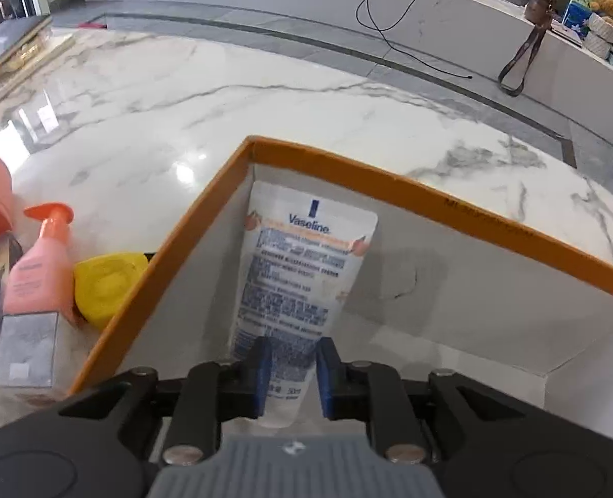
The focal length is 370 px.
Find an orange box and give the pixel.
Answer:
(453, 203)

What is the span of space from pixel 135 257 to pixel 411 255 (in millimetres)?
168

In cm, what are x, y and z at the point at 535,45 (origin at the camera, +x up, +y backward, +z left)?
(77.6, -109.8, -87.7)

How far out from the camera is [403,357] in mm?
216

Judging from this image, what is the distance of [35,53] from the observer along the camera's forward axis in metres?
0.425

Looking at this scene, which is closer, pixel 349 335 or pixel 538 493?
pixel 538 493

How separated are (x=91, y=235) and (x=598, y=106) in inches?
66.56

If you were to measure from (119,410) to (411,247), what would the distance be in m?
0.135

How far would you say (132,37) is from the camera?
0.471 m

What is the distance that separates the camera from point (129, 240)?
0.844 ft

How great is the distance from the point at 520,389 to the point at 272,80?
1.232 ft

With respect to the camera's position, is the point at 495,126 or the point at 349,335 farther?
the point at 495,126

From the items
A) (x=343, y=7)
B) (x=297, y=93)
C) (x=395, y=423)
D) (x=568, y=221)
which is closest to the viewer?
(x=395, y=423)

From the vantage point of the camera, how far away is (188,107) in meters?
0.356

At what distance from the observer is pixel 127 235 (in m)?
0.259

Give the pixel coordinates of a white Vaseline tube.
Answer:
(296, 269)

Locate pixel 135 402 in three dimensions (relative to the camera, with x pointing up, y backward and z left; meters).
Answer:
(-0.032, -0.070, 0.036)

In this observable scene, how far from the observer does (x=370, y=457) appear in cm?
5.3

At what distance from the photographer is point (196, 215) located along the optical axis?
11.8cm

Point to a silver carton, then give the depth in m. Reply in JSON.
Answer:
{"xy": [26, 349], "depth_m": 0.158}
